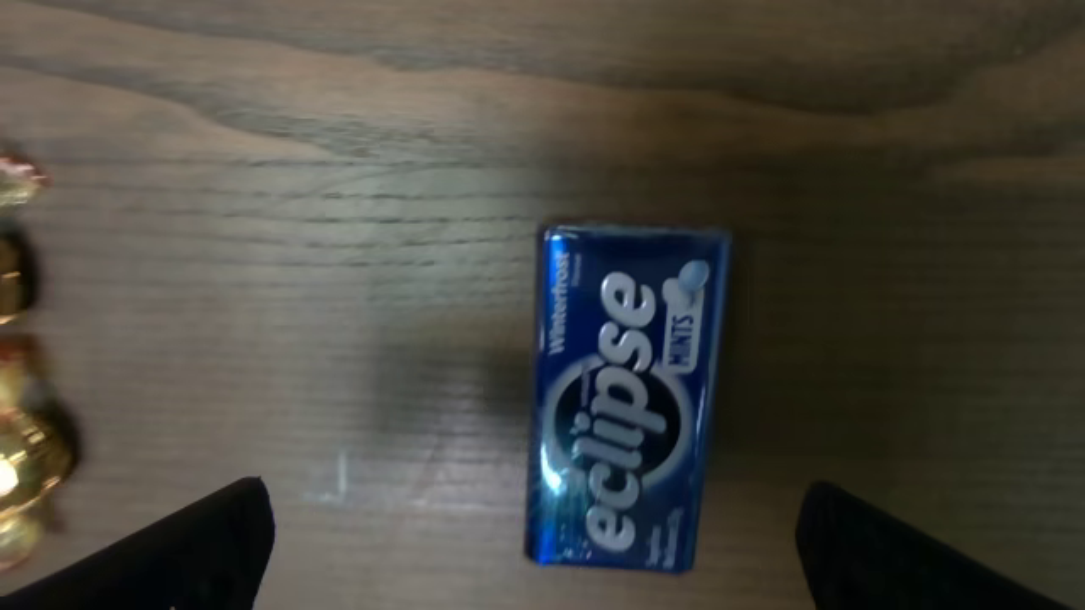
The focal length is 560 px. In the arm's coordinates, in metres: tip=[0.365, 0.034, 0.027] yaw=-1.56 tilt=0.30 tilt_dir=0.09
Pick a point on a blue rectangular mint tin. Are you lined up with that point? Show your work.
Blue rectangular mint tin: pixel (631, 415)
Going straight down, the gripper lands at: (544, 430)
Error right in the picture ≈ 0.018 m
Error up in the picture ≈ 0.005 m
Picture right, in the arm's axes = (cos(yaw), sin(yaw)) = (cos(-1.56), sin(-1.56)) = (0.011, -1.000)
Picture up, in the arm's axes = (-sin(yaw), cos(yaw)) = (1.000, 0.011)
Move = error right * picture right + error up * picture up = 0.018 * (0.011, -1.000) + 0.005 * (1.000, 0.011) = (0.005, -0.018) m
New position = tip + move = (0.365, 0.034) + (0.005, -0.018) = (0.370, 0.016) m
Distance to move = sqrt(0.005^2 + (-0.018)^2) = 0.019 m
Lined up (within 0.02 m)? 0.019 < 0.02, so yes
